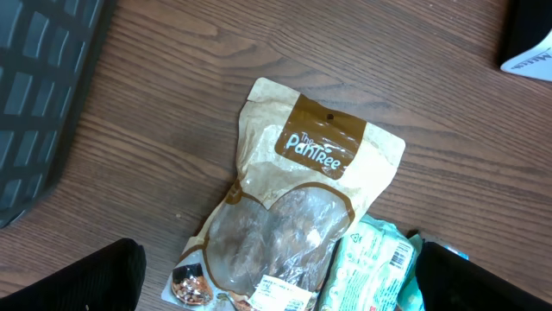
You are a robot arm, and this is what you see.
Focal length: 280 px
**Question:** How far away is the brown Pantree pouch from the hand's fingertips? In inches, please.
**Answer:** The fingertips are 6 inches from the brown Pantree pouch.

